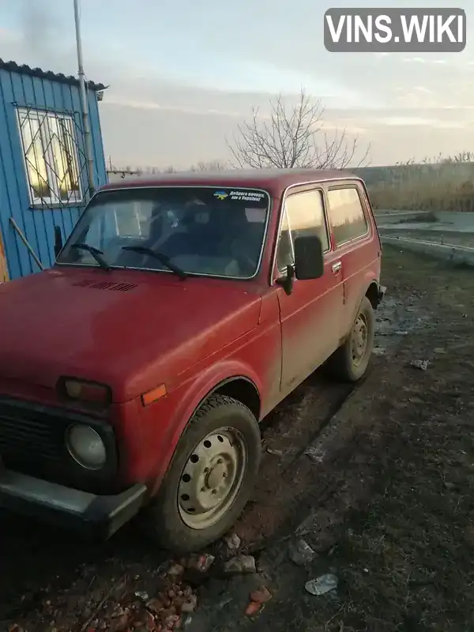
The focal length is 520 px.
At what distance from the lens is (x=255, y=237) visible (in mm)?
3430

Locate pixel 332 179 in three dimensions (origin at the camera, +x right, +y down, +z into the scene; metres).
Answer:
(0.86, -1.23, 4.64)

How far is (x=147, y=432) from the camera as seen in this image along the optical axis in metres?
2.30

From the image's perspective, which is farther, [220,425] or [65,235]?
[65,235]

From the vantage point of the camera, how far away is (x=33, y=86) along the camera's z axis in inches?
305

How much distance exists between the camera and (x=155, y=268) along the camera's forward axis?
343cm

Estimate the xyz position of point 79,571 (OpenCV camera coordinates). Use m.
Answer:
(-0.83, 1.35, 2.73)

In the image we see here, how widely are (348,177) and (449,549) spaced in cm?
351

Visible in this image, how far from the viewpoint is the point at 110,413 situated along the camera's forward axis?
2203 mm

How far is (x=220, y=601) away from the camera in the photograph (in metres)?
2.58

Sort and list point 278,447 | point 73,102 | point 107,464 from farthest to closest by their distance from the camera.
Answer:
point 73,102 > point 278,447 > point 107,464

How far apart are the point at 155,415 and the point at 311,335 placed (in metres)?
1.88

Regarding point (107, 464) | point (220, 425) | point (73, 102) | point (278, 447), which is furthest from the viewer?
point (73, 102)

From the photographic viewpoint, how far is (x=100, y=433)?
2205 mm

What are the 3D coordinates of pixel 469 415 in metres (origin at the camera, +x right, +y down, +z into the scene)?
(2.00, 0.86, 4.43)

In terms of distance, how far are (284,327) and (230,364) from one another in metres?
0.70

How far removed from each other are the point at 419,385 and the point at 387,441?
4.25 ft

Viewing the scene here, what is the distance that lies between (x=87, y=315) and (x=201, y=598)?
5.15 feet

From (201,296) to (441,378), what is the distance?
3.27 metres

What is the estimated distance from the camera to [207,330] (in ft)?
8.88

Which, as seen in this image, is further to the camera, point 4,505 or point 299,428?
point 299,428

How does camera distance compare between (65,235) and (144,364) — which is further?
(65,235)

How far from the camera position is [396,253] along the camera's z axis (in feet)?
43.4
